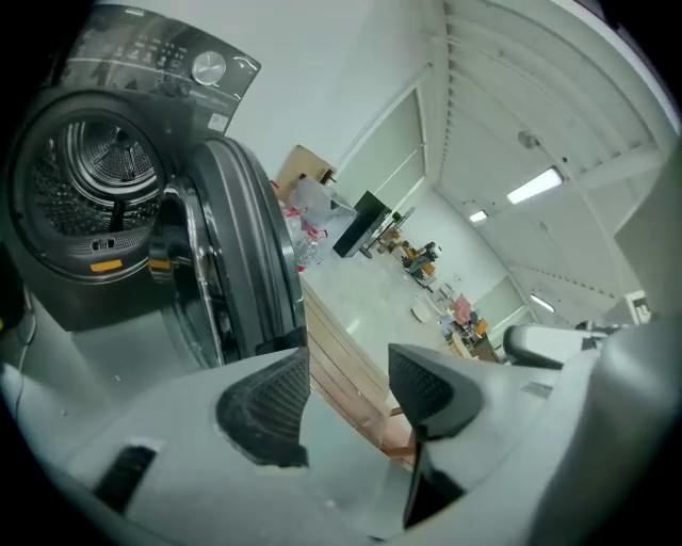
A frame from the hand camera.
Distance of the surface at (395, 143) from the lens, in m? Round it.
2.16 metres
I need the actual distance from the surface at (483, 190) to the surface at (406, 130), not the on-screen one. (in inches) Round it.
87 inches
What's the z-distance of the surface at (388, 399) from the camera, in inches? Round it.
41 inches
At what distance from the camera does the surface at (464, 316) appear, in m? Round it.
4.27 metres
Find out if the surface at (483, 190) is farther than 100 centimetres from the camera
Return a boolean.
True
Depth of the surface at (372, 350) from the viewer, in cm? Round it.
150 centimetres
